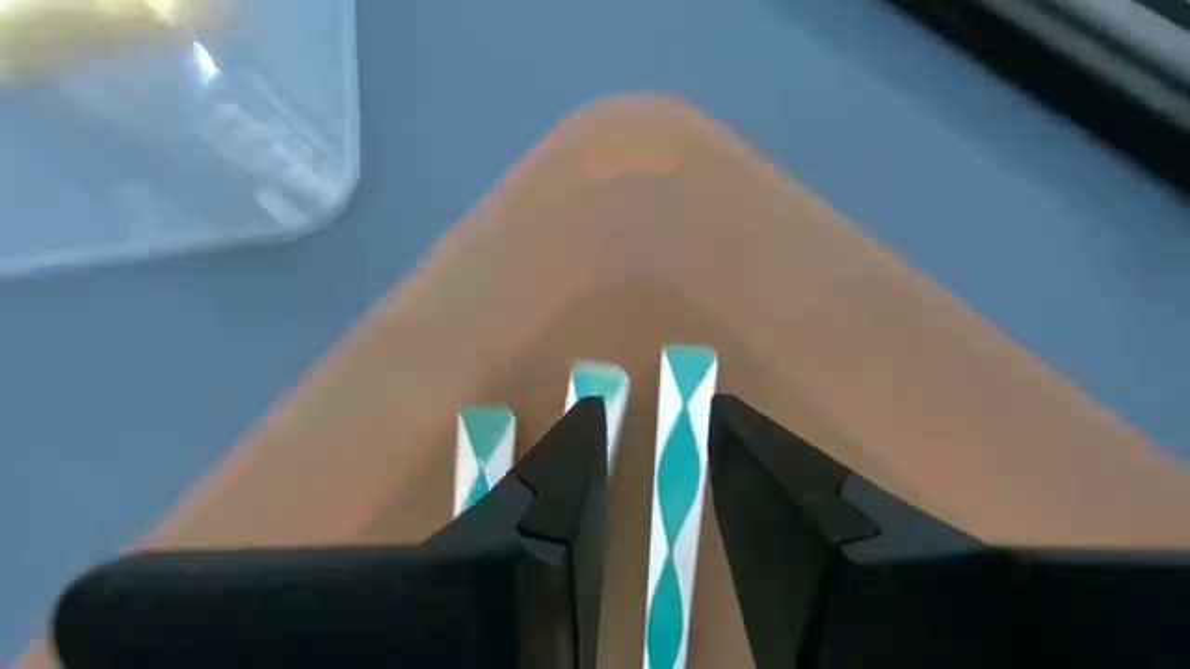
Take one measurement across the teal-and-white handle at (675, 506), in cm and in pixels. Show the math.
True size ≈ 1.2 cm
Opposite edges: (653, 505), (701, 509)
Size in the image = √((701 − 653)² + (509 − 505)²) = 48 px
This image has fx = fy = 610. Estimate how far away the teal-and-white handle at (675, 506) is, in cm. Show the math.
Distance from the camera = focal length × true size ÷ size in the image = 610 × 1.2 ÷ 48 = 15.2 cm
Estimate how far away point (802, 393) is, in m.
0.165
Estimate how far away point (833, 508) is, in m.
0.066
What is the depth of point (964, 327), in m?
0.170
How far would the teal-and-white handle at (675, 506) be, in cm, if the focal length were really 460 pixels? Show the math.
Distance from the camera = focal length × true size ÷ size in the image = 460 × 1.2 ÷ 48 = 11.5 cm
